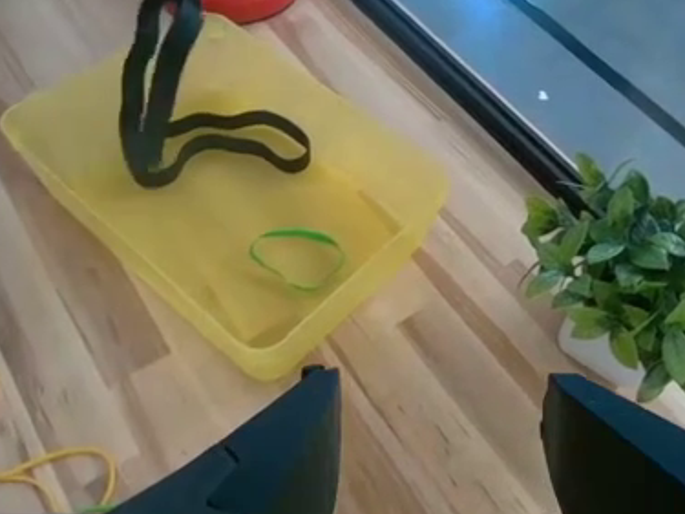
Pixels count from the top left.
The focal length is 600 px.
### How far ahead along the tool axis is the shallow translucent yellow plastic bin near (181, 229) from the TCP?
Approx. 320 millimeters.

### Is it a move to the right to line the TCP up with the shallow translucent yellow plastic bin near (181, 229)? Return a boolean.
false

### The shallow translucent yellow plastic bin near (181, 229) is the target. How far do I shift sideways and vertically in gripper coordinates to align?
164 millimeters left / 56 millimeters down.

